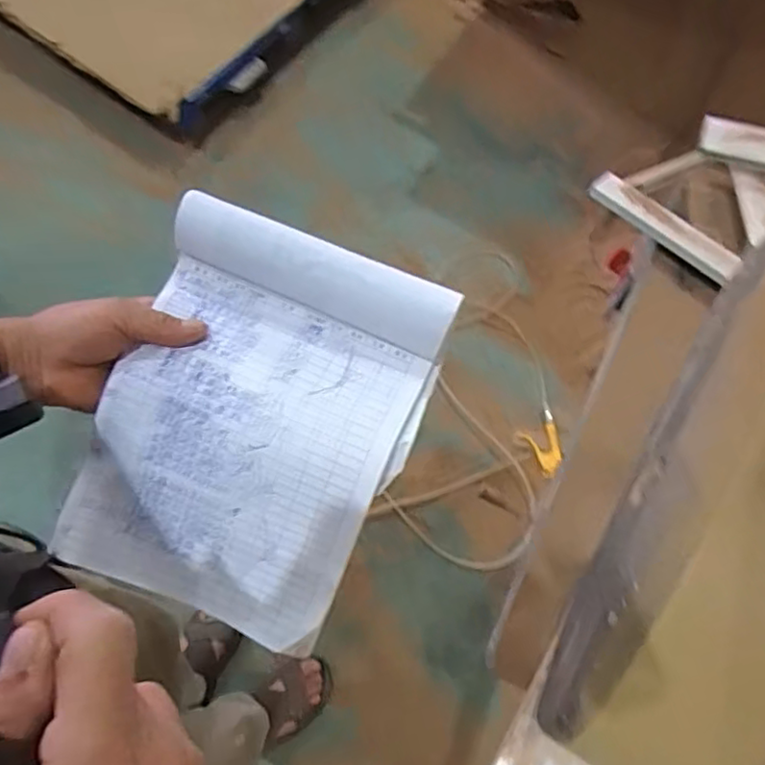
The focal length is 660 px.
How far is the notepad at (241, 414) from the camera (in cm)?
49.0
